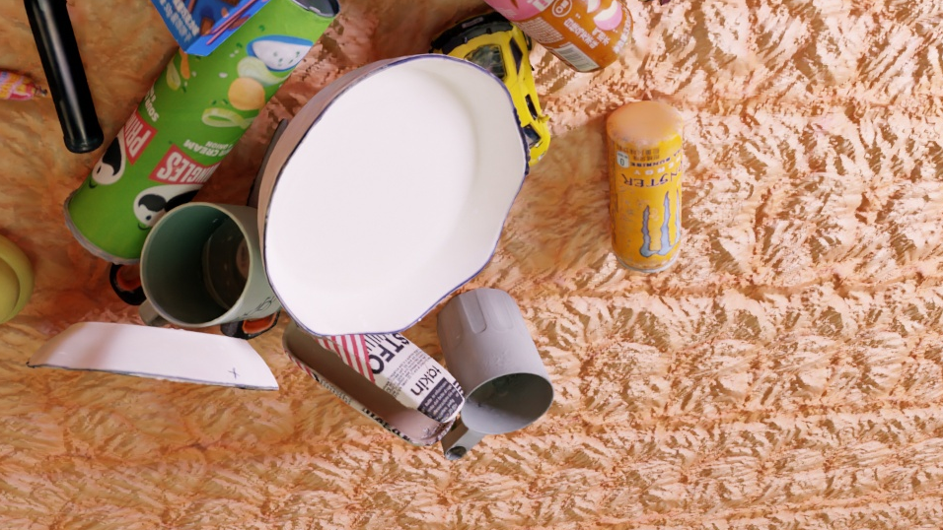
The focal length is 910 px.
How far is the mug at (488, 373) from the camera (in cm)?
80.9
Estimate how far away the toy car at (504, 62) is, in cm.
66.8
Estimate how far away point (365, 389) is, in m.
0.72
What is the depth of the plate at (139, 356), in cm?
66.5
